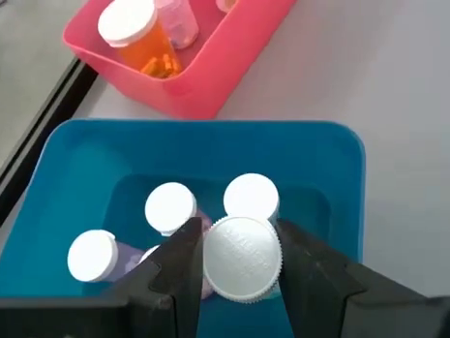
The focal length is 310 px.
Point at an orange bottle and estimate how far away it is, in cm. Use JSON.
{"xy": [132, 30], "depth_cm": 21.6}
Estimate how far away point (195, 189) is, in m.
0.231
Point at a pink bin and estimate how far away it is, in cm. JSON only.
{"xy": [187, 96], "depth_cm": 20.7}
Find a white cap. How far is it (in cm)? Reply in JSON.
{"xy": [243, 257], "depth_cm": 9.6}
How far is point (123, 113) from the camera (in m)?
0.280
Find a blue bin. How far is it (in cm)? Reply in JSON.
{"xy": [107, 158], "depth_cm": 23.2}
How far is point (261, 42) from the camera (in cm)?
25.5
